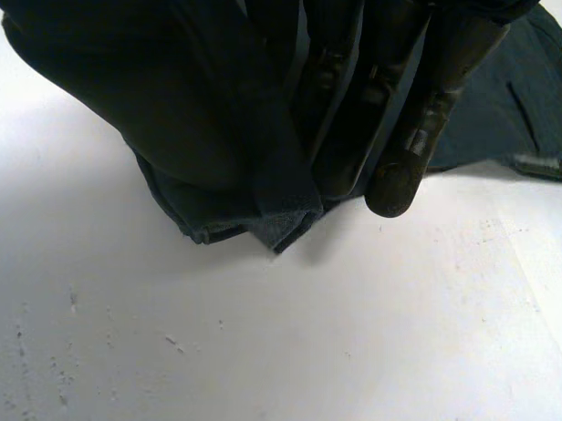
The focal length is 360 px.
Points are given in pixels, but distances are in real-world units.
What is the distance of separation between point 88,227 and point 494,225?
0.700 feet

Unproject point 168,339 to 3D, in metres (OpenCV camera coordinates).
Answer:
(-0.036, 0.041, 0.113)

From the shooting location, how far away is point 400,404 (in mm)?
142

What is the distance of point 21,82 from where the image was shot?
0.400 ft

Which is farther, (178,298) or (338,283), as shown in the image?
(338,283)

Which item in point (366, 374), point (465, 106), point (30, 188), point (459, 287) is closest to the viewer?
point (30, 188)

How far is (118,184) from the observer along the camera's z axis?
0.12 meters

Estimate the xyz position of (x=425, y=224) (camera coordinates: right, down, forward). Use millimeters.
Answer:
(75, 7, 186)

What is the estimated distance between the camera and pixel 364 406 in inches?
5.32

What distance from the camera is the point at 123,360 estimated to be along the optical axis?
0.11 m

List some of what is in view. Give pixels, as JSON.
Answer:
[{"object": "cloth", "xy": [219, 192]}]

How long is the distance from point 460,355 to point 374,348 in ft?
0.17

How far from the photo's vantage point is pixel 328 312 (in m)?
0.14

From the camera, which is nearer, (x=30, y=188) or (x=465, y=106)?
(x=30, y=188)

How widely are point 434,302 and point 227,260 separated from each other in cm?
10.3

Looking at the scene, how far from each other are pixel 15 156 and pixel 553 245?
294mm

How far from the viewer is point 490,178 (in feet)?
0.75

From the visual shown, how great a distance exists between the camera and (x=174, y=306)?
0.12m
